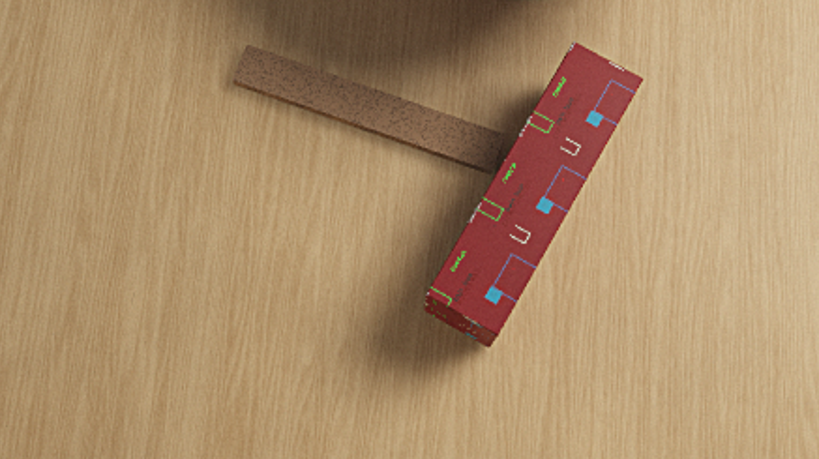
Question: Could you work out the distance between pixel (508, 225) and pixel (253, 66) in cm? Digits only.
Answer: 20

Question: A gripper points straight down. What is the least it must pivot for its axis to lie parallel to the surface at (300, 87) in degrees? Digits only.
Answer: 90

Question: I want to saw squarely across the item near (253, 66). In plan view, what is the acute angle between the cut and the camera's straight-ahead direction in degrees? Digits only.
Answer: 20

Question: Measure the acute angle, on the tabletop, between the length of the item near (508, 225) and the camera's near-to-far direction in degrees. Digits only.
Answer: 30

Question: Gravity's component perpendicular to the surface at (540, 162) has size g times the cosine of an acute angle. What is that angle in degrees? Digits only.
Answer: 0

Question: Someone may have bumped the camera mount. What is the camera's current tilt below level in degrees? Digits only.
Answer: 78

